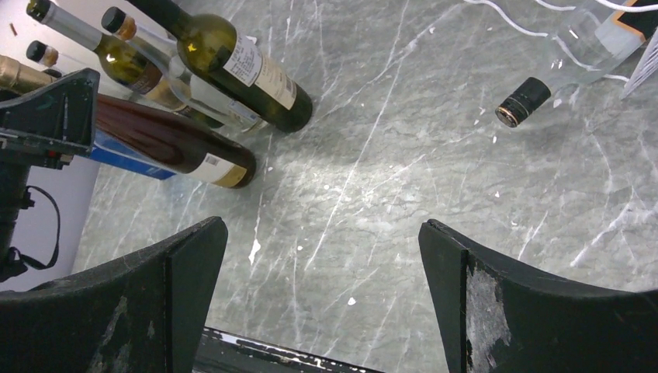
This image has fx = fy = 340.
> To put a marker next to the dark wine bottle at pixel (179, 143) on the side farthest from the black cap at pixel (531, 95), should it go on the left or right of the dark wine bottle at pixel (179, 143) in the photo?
left
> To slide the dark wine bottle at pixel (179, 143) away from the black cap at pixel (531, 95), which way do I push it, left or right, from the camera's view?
left
